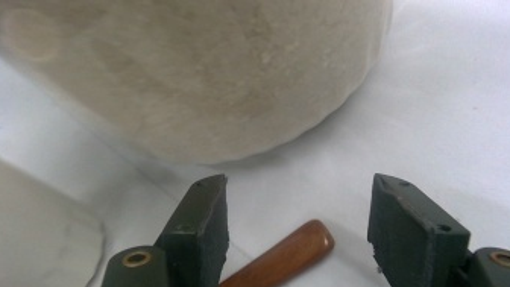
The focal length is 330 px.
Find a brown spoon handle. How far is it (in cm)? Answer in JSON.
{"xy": [304, 246], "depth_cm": 13.4}
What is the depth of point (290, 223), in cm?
14.7
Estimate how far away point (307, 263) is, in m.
0.133
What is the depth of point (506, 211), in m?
0.124
